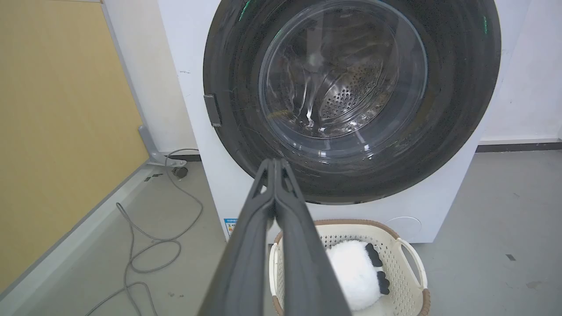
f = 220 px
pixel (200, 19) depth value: 14 inches.
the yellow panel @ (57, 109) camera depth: 26 inches.
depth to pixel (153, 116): 41 inches.
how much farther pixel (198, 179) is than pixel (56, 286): 17 inches.
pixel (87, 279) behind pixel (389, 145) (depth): 8 inches.
